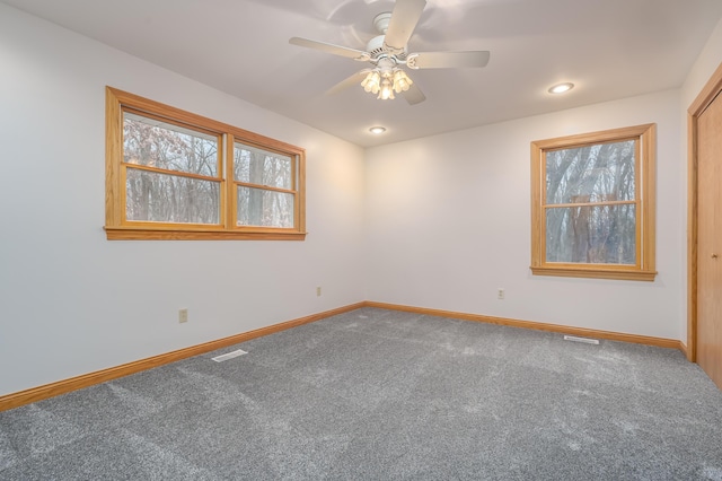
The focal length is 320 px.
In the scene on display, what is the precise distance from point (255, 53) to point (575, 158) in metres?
3.30

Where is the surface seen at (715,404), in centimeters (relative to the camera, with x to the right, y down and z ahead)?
(214, 99, 195)

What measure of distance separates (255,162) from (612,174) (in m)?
3.69

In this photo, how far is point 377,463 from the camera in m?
1.46

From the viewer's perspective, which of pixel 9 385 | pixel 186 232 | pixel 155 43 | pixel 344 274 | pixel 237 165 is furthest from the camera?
pixel 344 274

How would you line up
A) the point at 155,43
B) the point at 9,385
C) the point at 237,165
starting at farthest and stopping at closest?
the point at 237,165, the point at 155,43, the point at 9,385

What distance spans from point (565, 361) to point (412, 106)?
2722 mm

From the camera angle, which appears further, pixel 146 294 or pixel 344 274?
pixel 344 274

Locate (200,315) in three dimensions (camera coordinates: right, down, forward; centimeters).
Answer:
(-144, 67, 290)

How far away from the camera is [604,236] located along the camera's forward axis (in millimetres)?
3328

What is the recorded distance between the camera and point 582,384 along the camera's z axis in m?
2.24

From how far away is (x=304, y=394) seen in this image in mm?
2107

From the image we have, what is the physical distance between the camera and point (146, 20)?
2.08m

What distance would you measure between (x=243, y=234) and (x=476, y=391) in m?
2.48

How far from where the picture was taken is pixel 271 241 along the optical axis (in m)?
3.55

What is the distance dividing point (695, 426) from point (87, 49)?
4393 mm

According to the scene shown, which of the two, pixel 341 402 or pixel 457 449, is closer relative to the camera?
pixel 457 449

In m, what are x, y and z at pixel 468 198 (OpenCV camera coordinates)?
(1.34, -0.53, 4.04)

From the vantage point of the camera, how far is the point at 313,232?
13.3 feet

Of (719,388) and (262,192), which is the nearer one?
(719,388)

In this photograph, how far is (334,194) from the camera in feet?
14.4

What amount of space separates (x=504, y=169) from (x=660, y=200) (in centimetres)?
143

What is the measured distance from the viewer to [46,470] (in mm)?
1426
